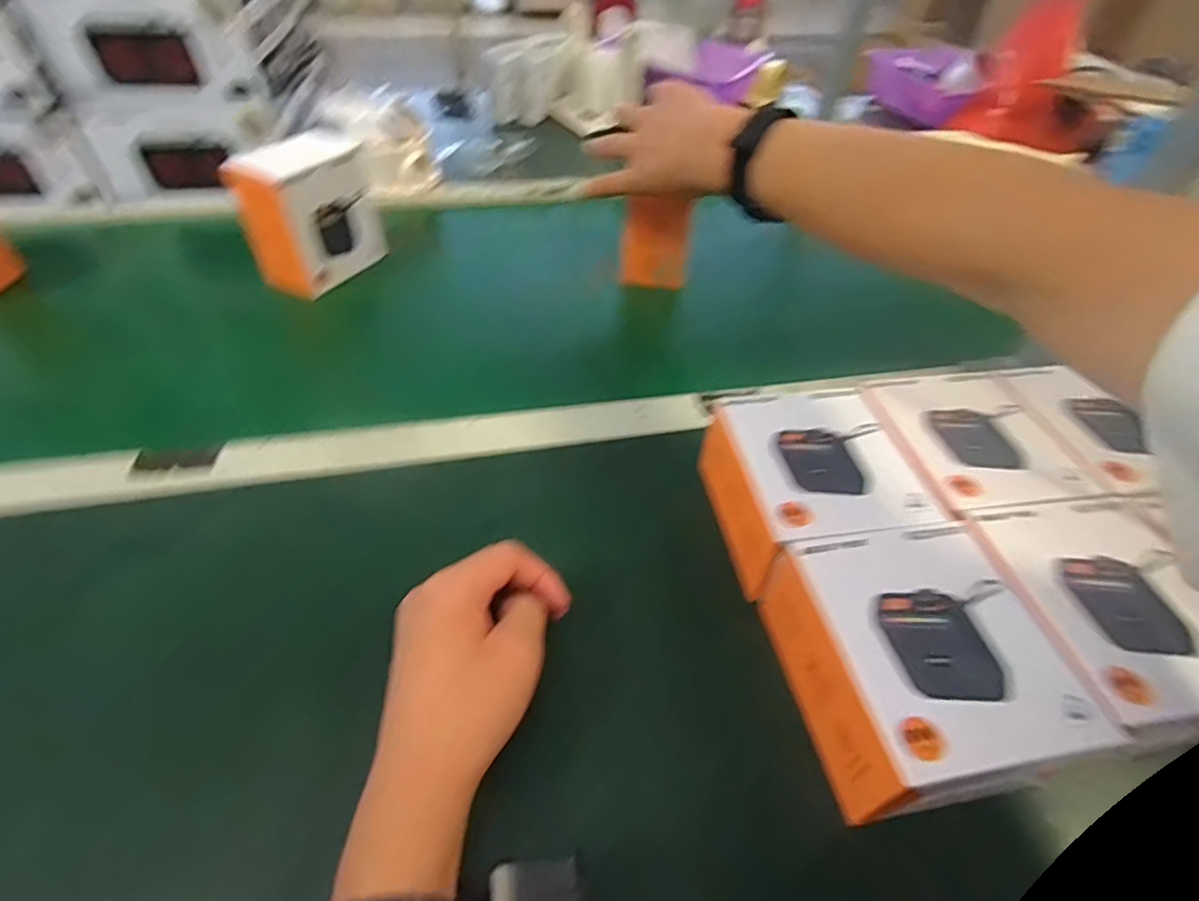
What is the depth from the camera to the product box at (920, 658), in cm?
28.5
